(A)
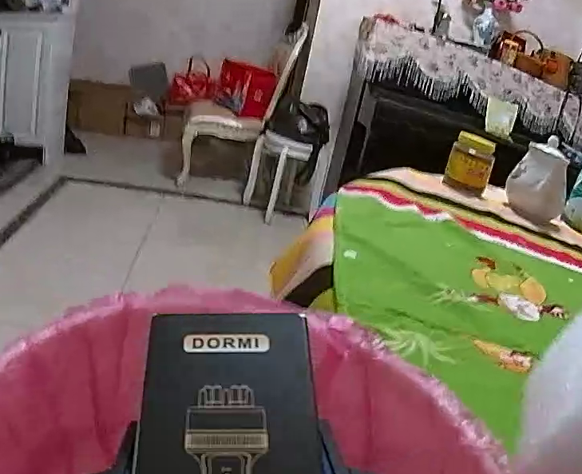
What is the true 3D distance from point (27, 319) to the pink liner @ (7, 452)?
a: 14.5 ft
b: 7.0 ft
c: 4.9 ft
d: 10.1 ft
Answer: c
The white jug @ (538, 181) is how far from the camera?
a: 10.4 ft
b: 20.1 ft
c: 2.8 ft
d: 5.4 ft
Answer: c
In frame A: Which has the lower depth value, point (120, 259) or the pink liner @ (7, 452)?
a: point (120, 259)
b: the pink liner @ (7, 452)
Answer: b
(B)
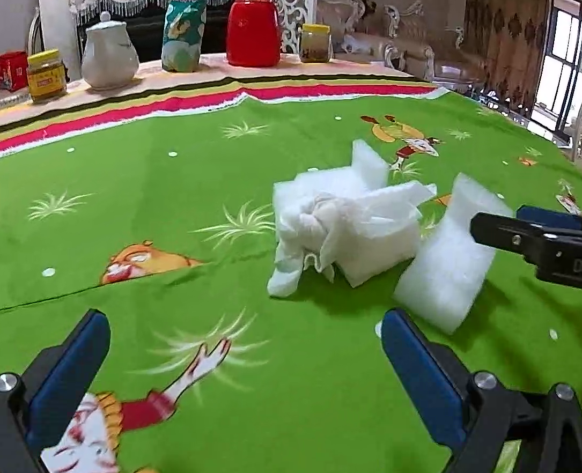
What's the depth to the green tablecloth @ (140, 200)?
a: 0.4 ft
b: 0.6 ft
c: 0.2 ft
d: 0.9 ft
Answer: d
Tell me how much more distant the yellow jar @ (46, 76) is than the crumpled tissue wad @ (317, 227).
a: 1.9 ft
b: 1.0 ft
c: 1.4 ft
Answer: b
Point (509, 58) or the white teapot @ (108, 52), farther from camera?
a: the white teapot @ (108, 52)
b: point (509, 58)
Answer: b
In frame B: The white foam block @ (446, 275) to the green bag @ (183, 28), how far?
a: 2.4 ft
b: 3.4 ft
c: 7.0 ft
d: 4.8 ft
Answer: a
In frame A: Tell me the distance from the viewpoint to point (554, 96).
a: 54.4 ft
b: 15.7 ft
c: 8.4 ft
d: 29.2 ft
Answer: c
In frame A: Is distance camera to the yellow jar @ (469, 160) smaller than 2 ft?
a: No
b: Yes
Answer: a
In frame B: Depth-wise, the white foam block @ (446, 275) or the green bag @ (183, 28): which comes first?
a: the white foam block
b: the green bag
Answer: a
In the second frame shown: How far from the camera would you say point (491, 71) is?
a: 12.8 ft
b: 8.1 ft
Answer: a
